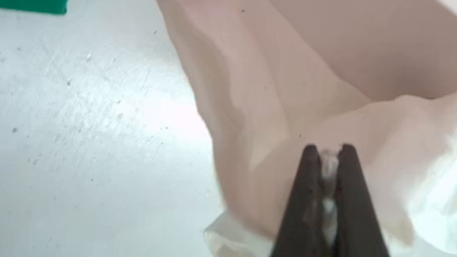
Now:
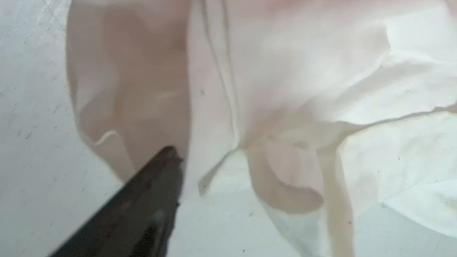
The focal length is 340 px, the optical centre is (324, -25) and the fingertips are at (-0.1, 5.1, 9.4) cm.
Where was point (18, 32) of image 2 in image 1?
[31, 81]
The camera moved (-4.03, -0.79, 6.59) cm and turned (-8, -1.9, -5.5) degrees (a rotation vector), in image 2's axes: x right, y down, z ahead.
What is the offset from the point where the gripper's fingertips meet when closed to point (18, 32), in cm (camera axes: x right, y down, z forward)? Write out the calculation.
In image 1: (31, 81)
Lens distortion: small
Corrected for the turn = (31, 81) rotated by (8, 1.9, 5.5) degrees = (51, 3)
Parallax in x = 51 - 18 = 33 px
Pixels from centre = 51 - 324 = -273 px
Depth = (focal length * move right - pixels from centre * move ahead) / parallax = (340 * (-4.03) - (-273) * 6.59) / 33 = (-1370.2 - (-1799.07)) / 33 = 428.87 / 33 = 13.0 cm
Right of the camera ≈ -11.7 cm
Down from the camera ≈ 2.0 cm
Offset = (right, down, depth) - fingertips = (-11.7, 2.0, 13.0) - (-0.1, 5.1, 9.4) = (-11.6, -3.1, 3.6) cm
Would the fingertips close on that exact spot? no
